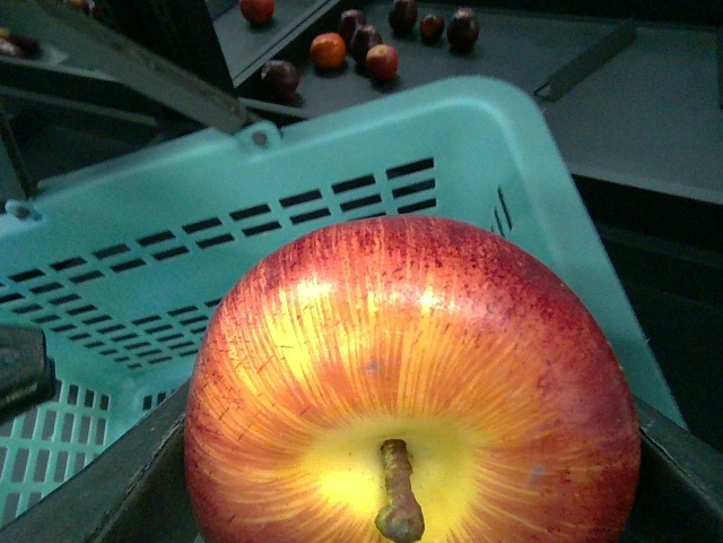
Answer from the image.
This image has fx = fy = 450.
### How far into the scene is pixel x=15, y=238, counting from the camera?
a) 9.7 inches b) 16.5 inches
a) 9.7 inches

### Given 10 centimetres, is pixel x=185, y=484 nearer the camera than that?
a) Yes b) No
a) Yes

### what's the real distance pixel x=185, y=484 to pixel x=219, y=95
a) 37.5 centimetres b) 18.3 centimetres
b) 18.3 centimetres

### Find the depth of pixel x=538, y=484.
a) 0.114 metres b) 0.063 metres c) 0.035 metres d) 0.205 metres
b) 0.063 metres

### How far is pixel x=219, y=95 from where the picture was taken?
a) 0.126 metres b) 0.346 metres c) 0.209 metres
c) 0.209 metres

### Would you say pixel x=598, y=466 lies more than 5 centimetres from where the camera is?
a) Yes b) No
a) Yes

